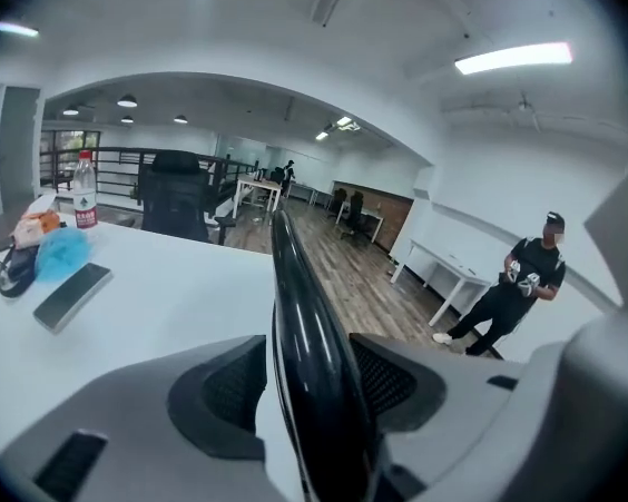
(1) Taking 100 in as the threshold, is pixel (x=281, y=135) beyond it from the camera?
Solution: Yes.
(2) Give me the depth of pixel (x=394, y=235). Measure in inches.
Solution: 154.2 in.
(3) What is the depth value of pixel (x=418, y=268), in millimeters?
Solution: 3105 mm.
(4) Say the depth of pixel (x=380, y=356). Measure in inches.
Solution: 2.8 in.
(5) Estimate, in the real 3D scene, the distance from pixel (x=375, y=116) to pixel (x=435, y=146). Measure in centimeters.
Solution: 143.7 cm.
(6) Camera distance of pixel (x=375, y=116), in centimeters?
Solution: 215.8 cm.
